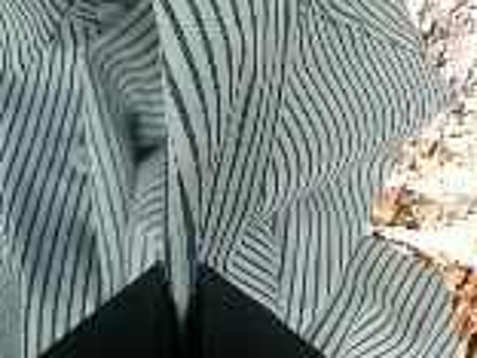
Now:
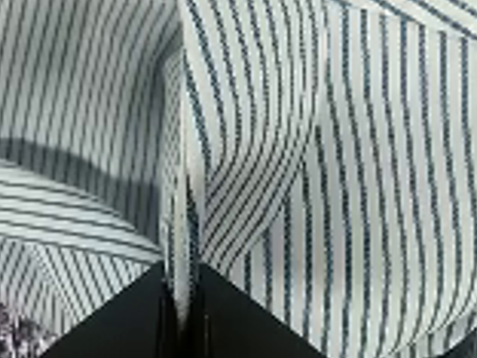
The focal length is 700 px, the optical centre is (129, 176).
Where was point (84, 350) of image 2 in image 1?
on the gripper
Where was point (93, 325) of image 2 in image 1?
on the gripper
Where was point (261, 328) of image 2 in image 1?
on the gripper
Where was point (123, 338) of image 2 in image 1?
on the gripper
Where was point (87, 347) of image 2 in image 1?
on the gripper
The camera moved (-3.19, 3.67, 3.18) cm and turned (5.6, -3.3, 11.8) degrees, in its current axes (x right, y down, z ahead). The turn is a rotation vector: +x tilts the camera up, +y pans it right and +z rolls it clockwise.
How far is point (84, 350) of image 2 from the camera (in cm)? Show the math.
Same point in image 1: it moves with the camera, so can't triangulate
Depth ≈ 11.5 cm
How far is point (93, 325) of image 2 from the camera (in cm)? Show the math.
Same point in image 1: it moves with the camera, so can't triangulate
Depth ≈ 12.6 cm
